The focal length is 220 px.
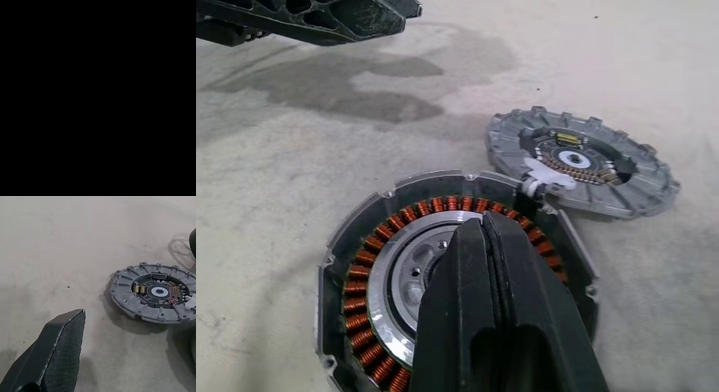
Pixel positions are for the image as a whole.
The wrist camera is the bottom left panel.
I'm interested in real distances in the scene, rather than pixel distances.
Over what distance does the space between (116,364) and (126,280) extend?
3.35 inches

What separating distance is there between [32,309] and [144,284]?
10.4 cm

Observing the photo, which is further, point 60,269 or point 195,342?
point 60,269

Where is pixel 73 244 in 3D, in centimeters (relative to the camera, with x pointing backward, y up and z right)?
(-24.1, 5.4, -2.6)

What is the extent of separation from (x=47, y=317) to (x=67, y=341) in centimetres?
8.8

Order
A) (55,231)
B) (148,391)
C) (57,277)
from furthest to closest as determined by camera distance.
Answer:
(55,231)
(57,277)
(148,391)

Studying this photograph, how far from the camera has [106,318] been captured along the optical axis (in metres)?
0.177

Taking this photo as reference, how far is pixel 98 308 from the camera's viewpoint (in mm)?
183

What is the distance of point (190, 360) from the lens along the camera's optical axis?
0.534 feet

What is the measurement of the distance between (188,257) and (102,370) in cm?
20.6

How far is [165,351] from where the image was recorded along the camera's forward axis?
6.50 inches

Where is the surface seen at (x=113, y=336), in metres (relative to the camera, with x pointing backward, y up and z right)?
(-0.166, -0.032, 0.012)

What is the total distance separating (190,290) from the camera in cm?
19.2

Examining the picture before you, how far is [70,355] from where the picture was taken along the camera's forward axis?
8.5 centimetres

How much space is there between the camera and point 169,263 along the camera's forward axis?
10.23 inches

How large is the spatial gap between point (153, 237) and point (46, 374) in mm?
271

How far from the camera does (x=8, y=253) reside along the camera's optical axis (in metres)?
0.206

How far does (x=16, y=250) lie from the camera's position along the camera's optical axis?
0.212 m

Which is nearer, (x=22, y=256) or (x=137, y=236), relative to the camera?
(x=22, y=256)

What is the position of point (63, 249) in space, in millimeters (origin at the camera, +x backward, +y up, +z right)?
(-230, 46, -35)

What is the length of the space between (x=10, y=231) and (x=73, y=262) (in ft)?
0.233

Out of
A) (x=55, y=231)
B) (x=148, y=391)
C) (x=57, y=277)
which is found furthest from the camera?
(x=55, y=231)

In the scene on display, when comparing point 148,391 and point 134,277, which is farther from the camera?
point 134,277
